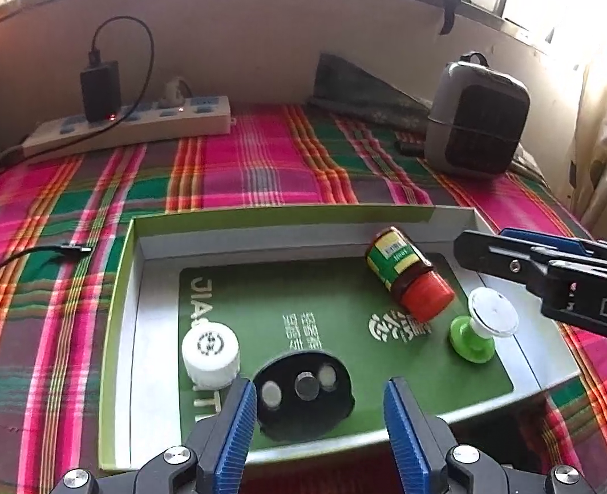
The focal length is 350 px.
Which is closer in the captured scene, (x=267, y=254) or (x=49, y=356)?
(x=49, y=356)

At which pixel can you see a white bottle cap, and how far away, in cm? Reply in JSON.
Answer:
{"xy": [210, 351], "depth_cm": 15.0}

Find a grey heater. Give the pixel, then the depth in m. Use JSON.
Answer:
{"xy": [478, 120], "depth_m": 0.325}

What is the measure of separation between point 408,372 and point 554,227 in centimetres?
30.2

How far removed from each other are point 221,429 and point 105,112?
0.389 meters

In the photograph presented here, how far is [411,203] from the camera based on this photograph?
311 millimetres

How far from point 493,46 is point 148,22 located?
20.14 inches

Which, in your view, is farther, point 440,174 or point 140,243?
point 440,174

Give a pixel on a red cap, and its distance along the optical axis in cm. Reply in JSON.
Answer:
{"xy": [429, 294], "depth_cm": 18.9}

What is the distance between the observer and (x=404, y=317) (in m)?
0.202

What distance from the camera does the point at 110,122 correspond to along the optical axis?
0.340 meters

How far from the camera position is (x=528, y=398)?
135 mm

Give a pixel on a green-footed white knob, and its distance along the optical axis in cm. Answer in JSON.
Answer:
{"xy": [481, 322], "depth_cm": 16.6}

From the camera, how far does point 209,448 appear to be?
75 millimetres

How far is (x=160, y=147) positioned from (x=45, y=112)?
0.770ft

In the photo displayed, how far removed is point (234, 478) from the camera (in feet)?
0.249

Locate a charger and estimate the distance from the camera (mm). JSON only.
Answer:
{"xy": [101, 91], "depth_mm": 321}

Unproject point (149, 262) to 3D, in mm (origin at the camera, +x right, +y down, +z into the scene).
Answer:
(-99, 8, 212)

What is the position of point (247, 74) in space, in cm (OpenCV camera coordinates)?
(-7.6, -23.6, 43.5)

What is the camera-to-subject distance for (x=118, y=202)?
0.262 m

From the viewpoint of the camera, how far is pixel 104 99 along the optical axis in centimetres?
33.0

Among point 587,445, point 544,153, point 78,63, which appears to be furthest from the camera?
point 544,153
